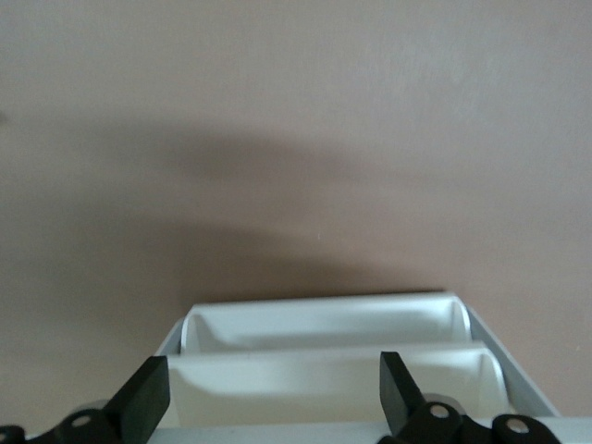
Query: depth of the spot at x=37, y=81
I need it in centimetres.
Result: Approx. 29.2 cm.
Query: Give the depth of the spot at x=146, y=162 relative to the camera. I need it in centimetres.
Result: Approx. 31.1 cm.
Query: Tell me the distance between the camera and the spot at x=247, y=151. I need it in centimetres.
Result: Approx. 30.6 cm.
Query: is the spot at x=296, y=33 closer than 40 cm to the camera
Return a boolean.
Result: True
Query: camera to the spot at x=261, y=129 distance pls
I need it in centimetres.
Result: Approx. 30.0 cm.
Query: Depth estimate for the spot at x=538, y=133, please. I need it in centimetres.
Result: Approx. 29.6 cm.
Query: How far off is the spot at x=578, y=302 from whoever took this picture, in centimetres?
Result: Approx. 34.2 cm.
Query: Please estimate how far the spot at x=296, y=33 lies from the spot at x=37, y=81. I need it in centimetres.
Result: Approx. 21.6 cm.
